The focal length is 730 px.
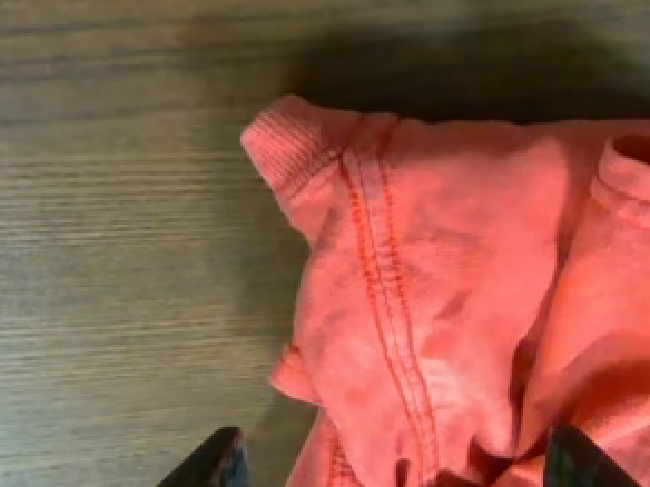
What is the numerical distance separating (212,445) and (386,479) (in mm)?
114

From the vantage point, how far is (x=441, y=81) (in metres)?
0.185

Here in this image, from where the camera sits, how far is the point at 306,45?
178 millimetres

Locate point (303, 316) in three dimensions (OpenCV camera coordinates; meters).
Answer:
(-0.005, 0.018, 0.178)

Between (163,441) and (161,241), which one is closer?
(161,241)

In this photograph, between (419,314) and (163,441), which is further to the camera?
(163,441)

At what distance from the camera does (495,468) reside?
205 mm

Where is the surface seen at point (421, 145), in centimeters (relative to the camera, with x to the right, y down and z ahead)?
(2.3, -2.3, 17.0)

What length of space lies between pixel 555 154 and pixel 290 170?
0.220 ft

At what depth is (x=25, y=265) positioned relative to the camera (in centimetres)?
19.6

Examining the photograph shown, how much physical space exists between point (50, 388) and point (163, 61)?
99 mm

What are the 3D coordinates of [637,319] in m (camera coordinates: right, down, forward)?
(0.086, 0.021, 0.191)

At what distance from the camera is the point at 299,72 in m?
0.181

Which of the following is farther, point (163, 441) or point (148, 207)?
point (163, 441)

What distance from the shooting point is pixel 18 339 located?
20.5 cm

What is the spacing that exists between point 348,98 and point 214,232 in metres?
0.050

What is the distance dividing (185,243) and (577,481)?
14.0 centimetres

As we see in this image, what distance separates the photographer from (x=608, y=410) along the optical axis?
197mm

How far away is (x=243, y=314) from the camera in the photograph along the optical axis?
20.9 centimetres

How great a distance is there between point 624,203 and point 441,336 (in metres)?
0.058

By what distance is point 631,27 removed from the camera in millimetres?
184

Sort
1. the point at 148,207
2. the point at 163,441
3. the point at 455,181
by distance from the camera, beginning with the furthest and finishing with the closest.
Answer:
the point at 163,441, the point at 148,207, the point at 455,181

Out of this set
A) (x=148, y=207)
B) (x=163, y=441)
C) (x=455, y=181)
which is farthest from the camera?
(x=163, y=441)
